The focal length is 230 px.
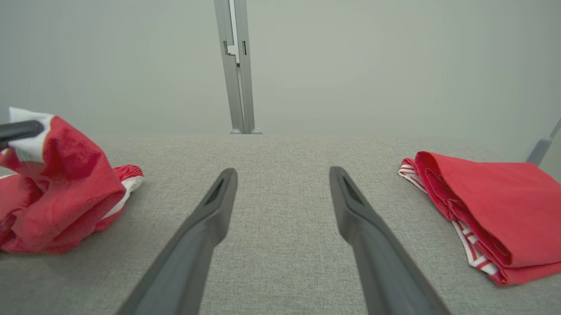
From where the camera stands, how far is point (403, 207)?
267mm

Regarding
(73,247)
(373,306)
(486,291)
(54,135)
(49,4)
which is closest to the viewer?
(373,306)

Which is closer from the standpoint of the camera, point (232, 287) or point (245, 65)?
point (232, 287)

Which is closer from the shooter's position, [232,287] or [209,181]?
[232,287]

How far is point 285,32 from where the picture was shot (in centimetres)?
59.7

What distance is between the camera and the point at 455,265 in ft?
0.69

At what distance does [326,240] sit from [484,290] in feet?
0.44

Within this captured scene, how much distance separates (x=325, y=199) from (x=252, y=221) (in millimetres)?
91

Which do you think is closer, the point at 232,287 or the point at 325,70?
the point at 232,287

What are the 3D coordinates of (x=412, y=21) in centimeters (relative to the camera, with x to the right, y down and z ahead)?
(33.0, -33.9, 56.9)

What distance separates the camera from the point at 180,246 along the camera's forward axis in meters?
0.07

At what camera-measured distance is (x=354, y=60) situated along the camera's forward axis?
0.63 metres

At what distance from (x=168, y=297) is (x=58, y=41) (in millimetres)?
923

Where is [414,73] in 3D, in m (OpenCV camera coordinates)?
(0.369, -0.231, 0.634)

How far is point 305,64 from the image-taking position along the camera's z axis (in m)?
0.64

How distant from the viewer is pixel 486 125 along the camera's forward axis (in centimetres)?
70.1

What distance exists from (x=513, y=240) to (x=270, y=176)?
25.0cm

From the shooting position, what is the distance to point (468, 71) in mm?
623

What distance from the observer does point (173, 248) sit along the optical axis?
0.07 m

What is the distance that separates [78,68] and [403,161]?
90.4 cm

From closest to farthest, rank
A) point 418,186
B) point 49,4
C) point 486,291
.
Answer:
point 486,291 → point 418,186 → point 49,4

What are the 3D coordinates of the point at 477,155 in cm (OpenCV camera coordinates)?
(32.8, -0.3, 38.4)

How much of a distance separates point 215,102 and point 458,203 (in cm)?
64.2
